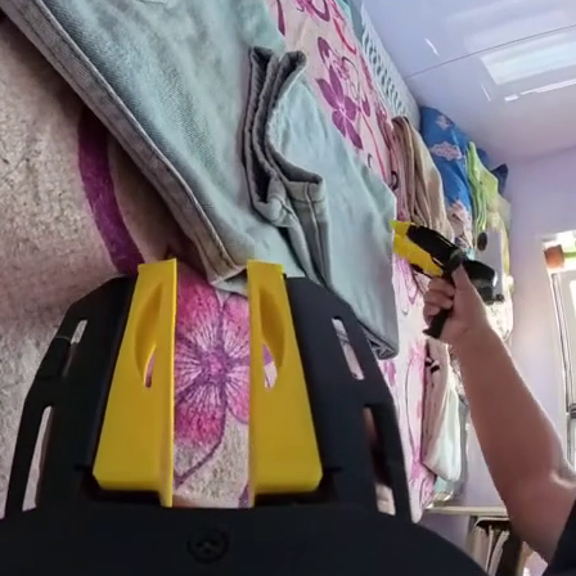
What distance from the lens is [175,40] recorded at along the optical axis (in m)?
0.190

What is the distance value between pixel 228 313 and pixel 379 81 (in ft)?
3.854

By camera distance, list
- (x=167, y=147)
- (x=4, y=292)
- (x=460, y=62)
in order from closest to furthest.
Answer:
(x=4, y=292) → (x=167, y=147) → (x=460, y=62)

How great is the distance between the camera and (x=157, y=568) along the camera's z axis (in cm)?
4.3

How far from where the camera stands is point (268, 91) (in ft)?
0.928

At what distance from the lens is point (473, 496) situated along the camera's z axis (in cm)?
137.6

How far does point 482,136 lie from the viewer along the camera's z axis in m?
1.757

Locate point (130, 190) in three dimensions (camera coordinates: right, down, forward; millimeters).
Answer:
(-80, -50, 168)

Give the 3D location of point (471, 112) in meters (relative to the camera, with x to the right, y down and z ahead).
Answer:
(0.986, -0.872, 1.640)

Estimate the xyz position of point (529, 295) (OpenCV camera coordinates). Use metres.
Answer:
(1.202, 0.050, 1.609)

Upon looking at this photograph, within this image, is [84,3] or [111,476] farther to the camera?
[84,3]

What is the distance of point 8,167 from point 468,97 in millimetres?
1998

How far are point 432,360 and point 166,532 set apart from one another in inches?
37.97

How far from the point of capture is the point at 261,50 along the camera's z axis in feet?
0.966

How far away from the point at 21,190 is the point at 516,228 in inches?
83.66

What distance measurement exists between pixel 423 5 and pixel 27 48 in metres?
1.688

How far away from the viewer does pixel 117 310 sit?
9.2 centimetres

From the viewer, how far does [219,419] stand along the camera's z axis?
8.40 inches

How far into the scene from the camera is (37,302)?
0.124 m

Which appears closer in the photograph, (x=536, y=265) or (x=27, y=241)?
(x=27, y=241)

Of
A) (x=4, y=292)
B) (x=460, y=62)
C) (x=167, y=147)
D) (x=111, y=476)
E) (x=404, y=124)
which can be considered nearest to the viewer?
(x=111, y=476)

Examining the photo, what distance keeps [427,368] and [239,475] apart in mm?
784
